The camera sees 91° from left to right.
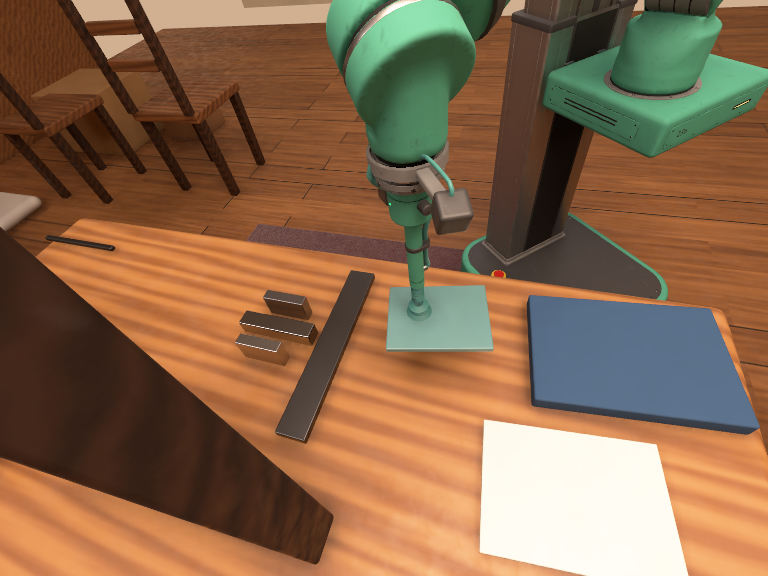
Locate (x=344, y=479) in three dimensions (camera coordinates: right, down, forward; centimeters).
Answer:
(-5.4, 26.2, 52.1)

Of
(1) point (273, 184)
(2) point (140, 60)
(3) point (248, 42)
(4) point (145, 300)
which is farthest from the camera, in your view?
(3) point (248, 42)

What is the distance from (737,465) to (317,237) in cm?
170.5

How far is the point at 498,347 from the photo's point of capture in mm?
623

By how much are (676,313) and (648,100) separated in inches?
16.52

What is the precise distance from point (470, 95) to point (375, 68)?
2.888 m

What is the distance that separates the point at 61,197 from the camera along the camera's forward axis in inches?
98.01

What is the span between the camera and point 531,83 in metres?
0.889

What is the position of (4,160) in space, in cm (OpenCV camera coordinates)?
(-290.5, -97.6, 291.7)

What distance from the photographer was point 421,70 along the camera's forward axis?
0.799 ft

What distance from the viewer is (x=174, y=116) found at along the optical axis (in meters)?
1.918

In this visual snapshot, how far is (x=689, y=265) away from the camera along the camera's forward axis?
61.74 inches

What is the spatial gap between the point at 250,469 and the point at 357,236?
5.433ft

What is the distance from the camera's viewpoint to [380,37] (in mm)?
224

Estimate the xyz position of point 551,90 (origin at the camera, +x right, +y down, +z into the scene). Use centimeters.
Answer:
(37.8, -44.6, 86.1)

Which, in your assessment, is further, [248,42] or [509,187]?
[248,42]

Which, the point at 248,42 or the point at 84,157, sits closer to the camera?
the point at 84,157

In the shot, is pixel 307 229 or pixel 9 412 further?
pixel 307 229

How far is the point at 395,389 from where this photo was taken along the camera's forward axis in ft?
1.956

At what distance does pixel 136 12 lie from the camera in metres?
1.538

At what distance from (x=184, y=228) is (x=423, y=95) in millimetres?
2194

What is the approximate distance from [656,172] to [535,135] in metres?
1.445

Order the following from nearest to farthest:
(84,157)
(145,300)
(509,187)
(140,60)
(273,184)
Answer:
(145,300) < (509,187) < (140,60) < (273,184) < (84,157)
